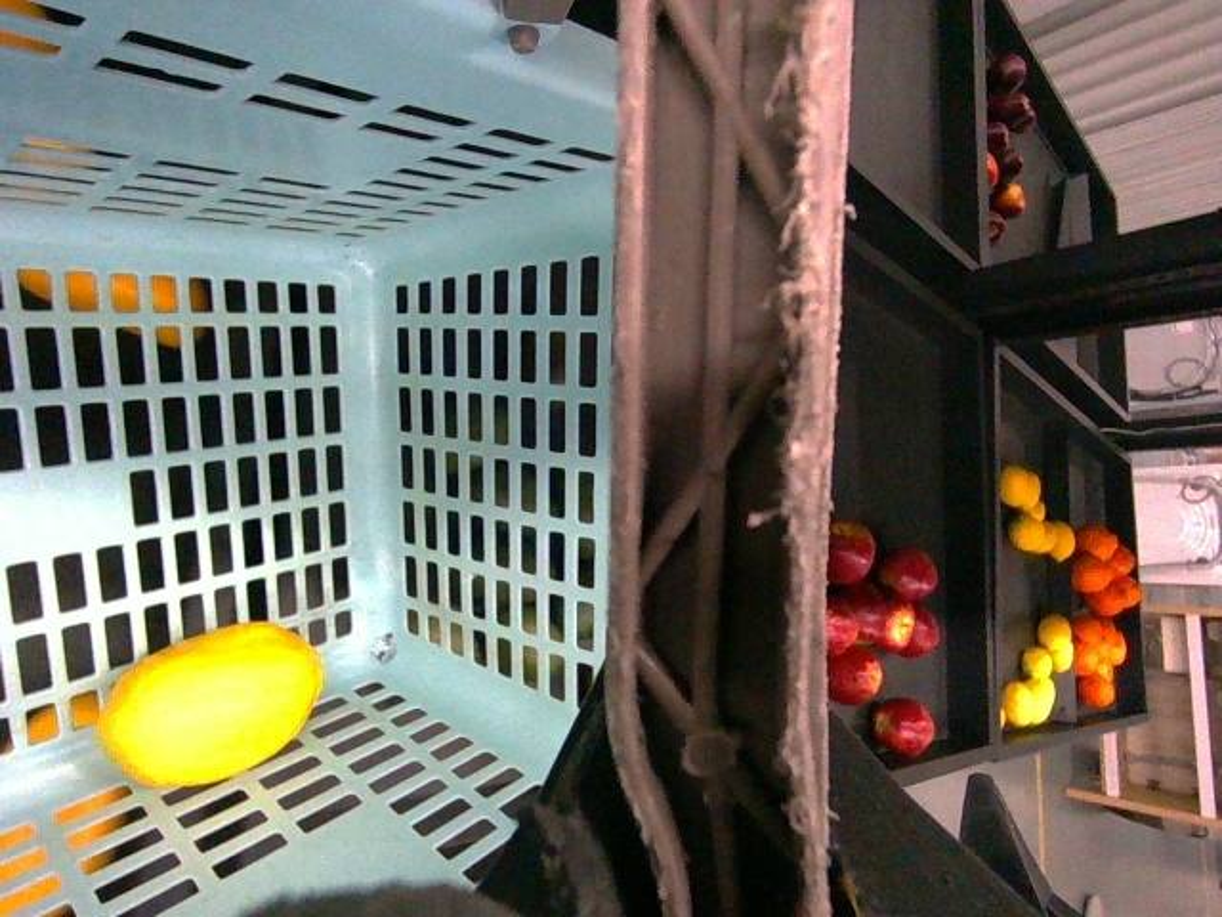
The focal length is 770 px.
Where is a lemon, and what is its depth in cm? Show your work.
Pixel: (212, 705)
Edge pixels: (181, 642), (245, 770)
Span in pixels = √((245 - 181)² + (770 - 642)²) = 143 px
Real span ≈ 5.6 cm
Depth = focal length · real span / span in pixels = 770 · 5.6 / 143 = 30.2 cm
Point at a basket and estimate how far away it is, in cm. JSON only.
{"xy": [480, 476], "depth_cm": 32.7}
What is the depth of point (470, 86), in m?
0.185
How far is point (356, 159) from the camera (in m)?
0.228
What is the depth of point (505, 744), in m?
0.326
